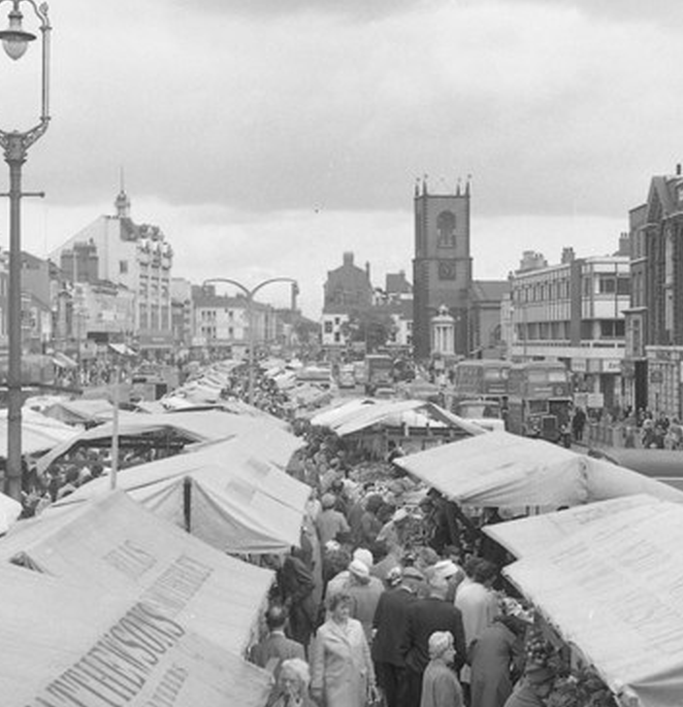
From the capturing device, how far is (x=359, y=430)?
33.1 metres

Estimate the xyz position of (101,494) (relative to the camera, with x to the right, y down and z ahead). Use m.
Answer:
(-2.00, 1.17, 12.82)

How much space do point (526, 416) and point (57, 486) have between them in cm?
3898

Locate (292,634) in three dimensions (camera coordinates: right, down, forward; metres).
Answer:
(-0.52, 2.93, 16.04)

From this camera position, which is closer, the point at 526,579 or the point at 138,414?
the point at 526,579

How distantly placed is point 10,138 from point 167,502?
24.0ft

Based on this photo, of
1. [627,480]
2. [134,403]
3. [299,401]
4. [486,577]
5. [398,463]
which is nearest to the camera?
[486,577]

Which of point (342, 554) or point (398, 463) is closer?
point (342, 554)

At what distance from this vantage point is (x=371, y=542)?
20.2 metres

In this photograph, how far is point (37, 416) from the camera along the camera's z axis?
112 ft

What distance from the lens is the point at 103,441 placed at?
2446 centimetres

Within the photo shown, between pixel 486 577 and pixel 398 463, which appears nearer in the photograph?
pixel 486 577

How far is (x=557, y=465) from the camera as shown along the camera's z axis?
684 inches

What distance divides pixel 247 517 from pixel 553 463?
170 inches

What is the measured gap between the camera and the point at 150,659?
7648 mm

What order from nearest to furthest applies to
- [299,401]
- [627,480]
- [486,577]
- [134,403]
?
[486,577] → [627,480] → [134,403] → [299,401]

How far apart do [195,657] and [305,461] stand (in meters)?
27.3

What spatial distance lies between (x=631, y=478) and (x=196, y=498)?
5.35 m

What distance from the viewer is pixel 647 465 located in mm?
30436

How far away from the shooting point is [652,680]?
7861 mm

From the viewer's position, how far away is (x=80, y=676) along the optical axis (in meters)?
6.59

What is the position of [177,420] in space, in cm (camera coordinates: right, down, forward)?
(-301, 123, 2822)

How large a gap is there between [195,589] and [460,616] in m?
3.18
